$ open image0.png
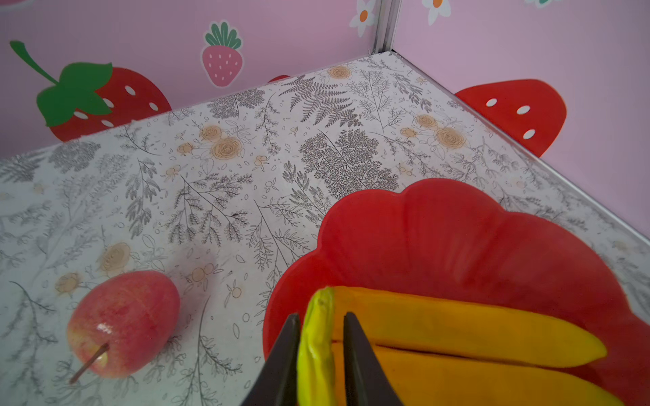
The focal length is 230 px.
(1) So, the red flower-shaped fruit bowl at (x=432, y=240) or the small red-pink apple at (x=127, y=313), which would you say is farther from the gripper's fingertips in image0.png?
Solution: red flower-shaped fruit bowl
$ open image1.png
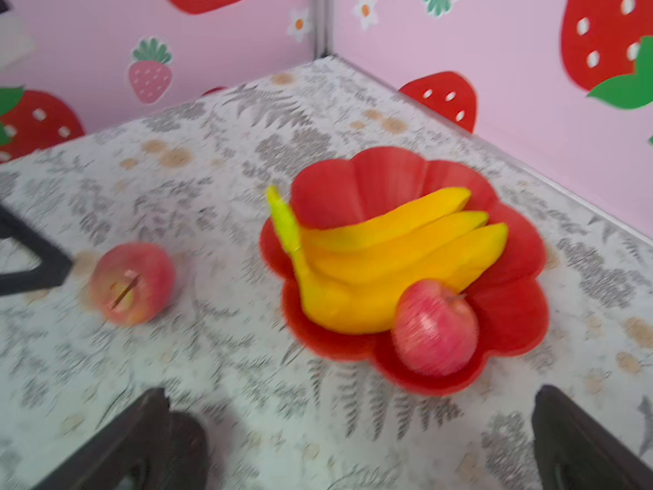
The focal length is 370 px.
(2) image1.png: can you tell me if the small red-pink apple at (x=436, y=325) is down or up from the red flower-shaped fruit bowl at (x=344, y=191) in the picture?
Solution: down
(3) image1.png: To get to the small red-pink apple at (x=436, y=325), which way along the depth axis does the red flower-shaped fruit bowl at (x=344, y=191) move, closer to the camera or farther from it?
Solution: closer
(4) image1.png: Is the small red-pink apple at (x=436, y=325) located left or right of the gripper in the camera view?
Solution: right
